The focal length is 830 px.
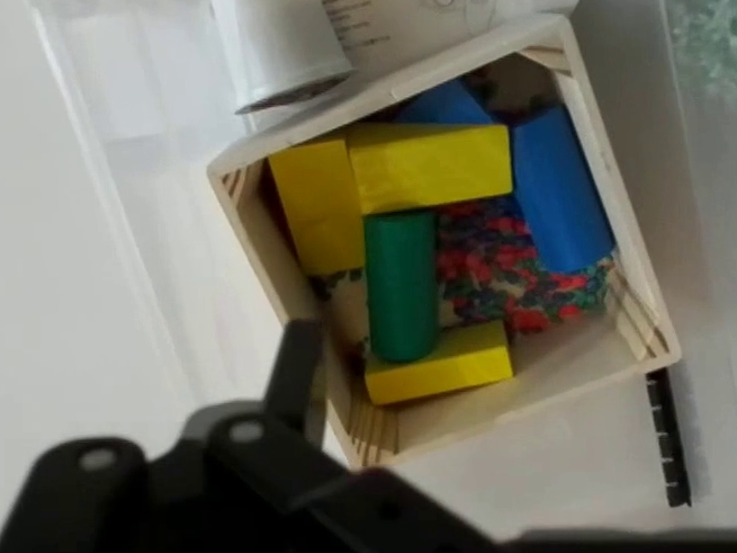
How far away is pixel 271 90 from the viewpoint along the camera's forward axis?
11.53 inches

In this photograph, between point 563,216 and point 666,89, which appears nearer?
point 563,216

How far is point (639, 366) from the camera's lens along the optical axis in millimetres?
306

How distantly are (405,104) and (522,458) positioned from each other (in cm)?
18.0

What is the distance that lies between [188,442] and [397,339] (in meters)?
0.218

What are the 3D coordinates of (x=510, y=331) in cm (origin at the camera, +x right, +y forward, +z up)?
(6.2, 36.1, -2.4)

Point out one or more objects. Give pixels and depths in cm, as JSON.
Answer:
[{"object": "small wooden box", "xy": [523, 404], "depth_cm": 31.5}, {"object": "green block", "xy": [403, 286], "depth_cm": 33.1}, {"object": "white cup", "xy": [282, 38], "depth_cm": 29.3}]

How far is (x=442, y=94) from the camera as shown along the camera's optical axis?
1.012 feet

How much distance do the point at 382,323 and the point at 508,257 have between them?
0.201 ft

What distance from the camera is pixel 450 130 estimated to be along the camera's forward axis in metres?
0.306

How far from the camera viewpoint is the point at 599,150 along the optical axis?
281 mm

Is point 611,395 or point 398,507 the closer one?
point 398,507

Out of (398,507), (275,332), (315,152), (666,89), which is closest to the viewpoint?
(398,507)

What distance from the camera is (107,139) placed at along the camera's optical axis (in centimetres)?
34.8

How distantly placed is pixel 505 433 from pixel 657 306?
118 mm

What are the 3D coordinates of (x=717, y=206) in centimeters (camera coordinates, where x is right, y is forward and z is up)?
(15.2, 35.6, 3.0)

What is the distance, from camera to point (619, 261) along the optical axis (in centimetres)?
33.8

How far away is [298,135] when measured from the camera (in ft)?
0.949
